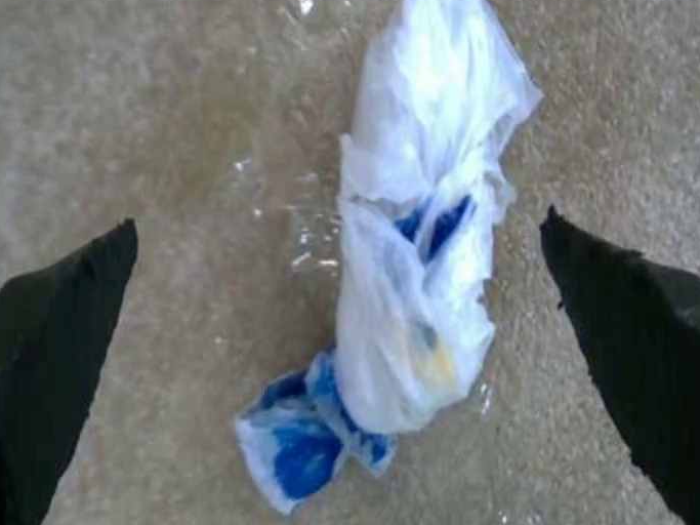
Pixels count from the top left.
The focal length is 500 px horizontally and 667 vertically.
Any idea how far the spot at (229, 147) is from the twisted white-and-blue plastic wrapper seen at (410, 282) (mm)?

About 120 millimetres

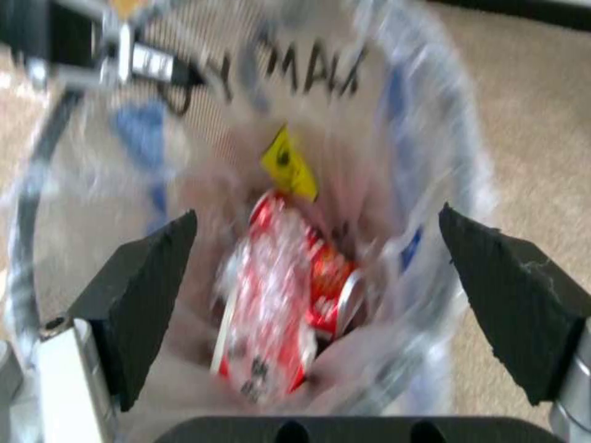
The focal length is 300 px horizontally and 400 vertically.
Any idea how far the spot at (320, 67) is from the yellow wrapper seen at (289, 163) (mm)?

About 73 millimetres

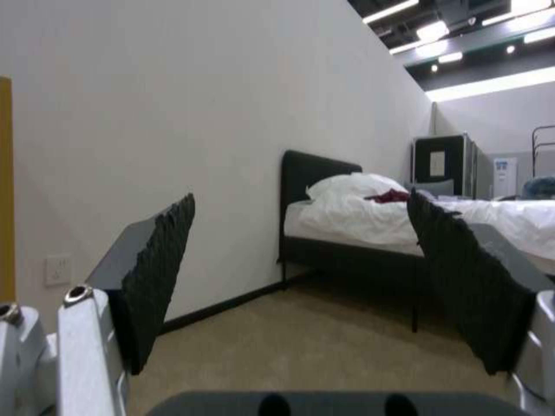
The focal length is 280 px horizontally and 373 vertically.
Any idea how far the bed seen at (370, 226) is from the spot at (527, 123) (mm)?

About 4909 millimetres

